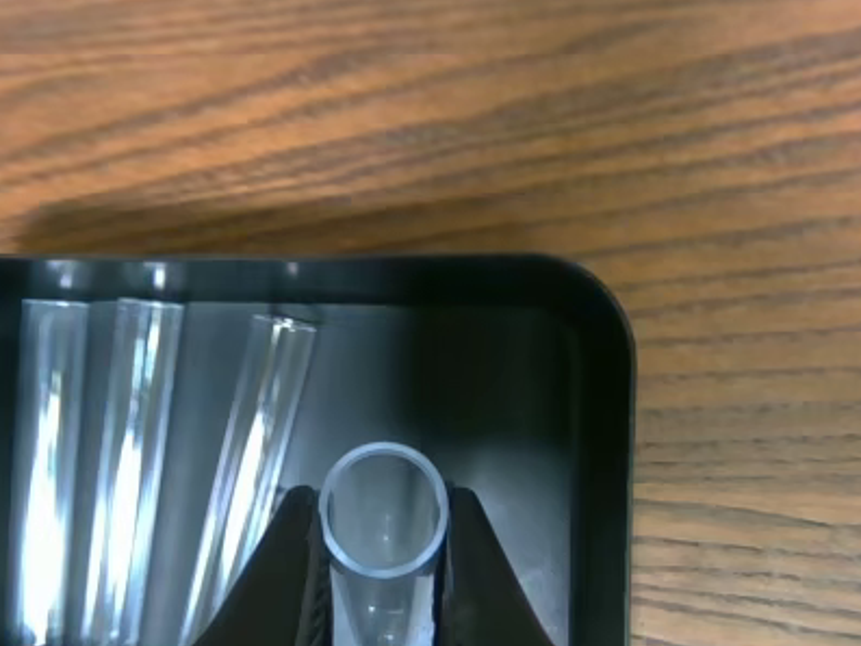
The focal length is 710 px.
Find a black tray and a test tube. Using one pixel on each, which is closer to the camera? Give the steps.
Black tray: pixel (476, 360), depth ≈ 19.3 cm
Test tube: pixel (50, 317), depth ≈ 21.6 cm
Depths: 19.3 < 21.6
Answer: black tray
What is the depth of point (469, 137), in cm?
19.8
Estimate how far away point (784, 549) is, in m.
0.176
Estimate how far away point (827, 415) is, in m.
0.175
